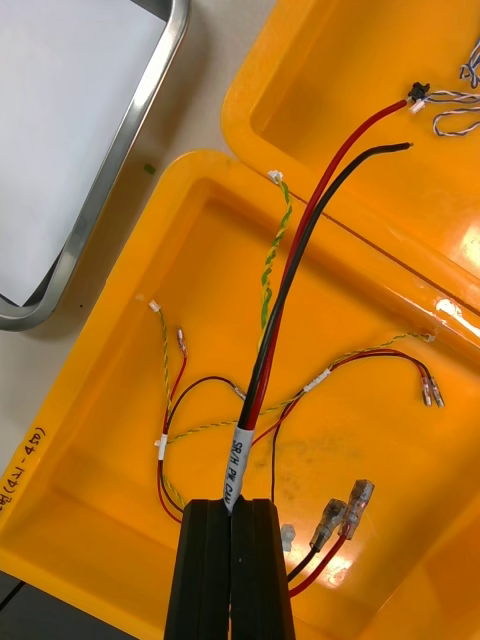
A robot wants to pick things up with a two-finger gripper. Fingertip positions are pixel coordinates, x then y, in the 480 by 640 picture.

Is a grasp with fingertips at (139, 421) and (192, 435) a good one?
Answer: Yes

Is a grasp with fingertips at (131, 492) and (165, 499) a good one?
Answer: No

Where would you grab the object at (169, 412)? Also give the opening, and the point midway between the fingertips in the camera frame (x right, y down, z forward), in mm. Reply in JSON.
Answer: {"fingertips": [[148, 428], [182, 438]], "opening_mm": 28, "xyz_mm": [-52, 89, 308]}

